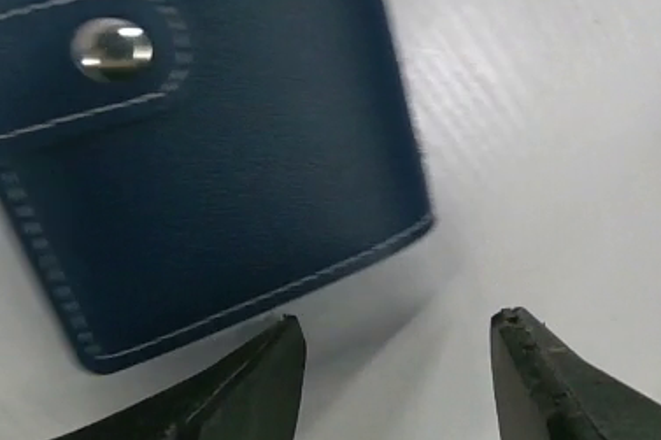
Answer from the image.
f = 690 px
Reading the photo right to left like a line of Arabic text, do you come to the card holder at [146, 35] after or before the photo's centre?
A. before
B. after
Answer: B. after
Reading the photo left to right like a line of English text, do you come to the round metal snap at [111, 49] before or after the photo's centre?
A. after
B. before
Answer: B. before
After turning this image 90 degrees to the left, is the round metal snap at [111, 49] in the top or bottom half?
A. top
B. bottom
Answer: B. bottom
